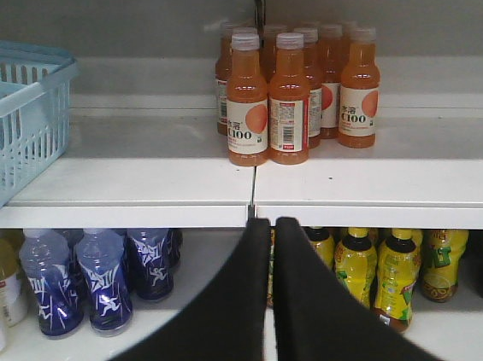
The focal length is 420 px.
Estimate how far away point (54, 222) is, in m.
0.559
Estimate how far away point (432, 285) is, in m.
0.779
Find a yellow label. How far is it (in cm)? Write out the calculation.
Pixel: (397, 269)
Endpoints: (378, 279), (413, 284)
Span in pixels = sqrt((413 - 378)**2 + (284 - 279)**2) = 35 px
Real span ~ 5.5 cm
Depth = focal length * real span / span in pixels = 420 * 5.5 / 35 = 66.0 cm
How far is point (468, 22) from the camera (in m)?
0.805
